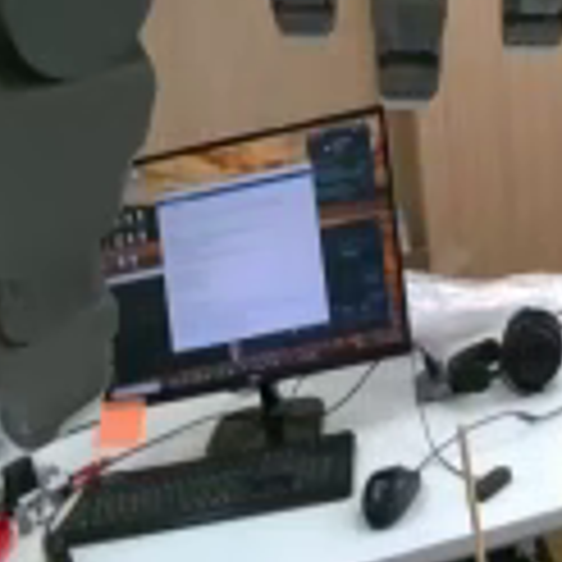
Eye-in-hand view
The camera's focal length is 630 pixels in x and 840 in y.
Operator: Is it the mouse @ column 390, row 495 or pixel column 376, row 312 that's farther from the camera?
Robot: pixel column 376, row 312
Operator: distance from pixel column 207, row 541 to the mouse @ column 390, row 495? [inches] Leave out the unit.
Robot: 9.8
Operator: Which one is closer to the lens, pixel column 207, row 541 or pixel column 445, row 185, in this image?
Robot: pixel column 207, row 541
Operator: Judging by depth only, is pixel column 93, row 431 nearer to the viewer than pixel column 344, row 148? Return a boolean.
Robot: false
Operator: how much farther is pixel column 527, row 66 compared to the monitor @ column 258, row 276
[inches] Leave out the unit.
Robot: 52.4
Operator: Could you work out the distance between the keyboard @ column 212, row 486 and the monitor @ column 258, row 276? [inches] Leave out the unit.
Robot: 10.7
